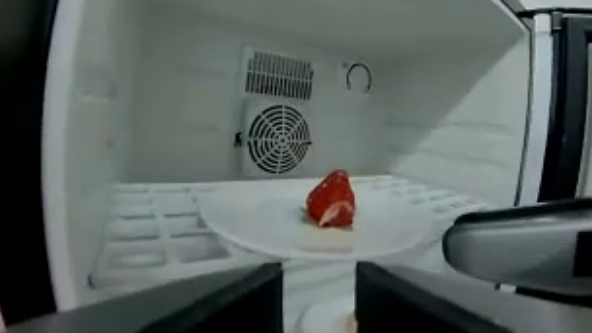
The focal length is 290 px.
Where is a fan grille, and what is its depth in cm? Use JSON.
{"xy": [279, 141], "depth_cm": 33.1}
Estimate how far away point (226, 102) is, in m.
0.303
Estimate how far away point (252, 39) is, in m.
0.314
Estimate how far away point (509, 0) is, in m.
0.238
